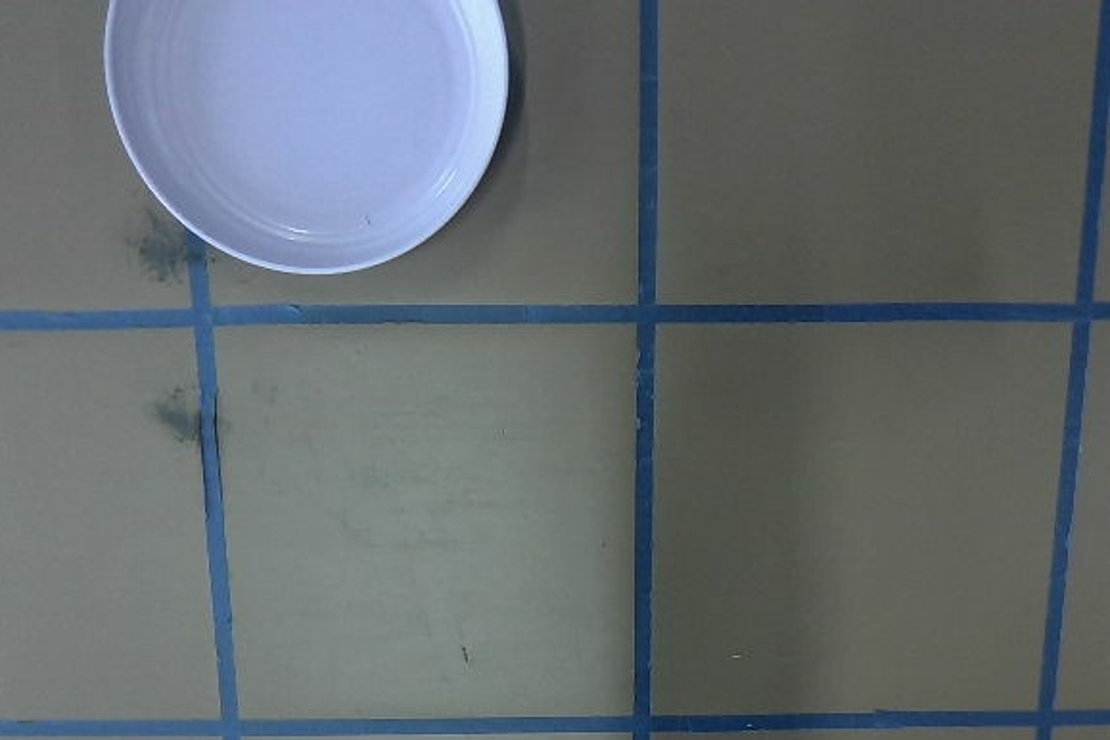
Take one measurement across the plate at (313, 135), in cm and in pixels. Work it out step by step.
Physical size ≈ 18.7 cm
Opposite edges: (121, 137), (497, 137)
Size in pixels = 497 - 121 = 376 px
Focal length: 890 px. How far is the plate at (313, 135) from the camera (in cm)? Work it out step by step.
Depth = focal length × physical size / size in pixels = 890 × 18.7 / 376 = 44.3 cm
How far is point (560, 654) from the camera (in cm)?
51.9
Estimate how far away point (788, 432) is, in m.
0.499
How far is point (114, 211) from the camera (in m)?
0.473
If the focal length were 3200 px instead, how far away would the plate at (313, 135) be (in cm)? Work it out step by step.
Depth = focal length × physical size / size in pixels = 3200 × 18.7 / 376 = 159.1 cm
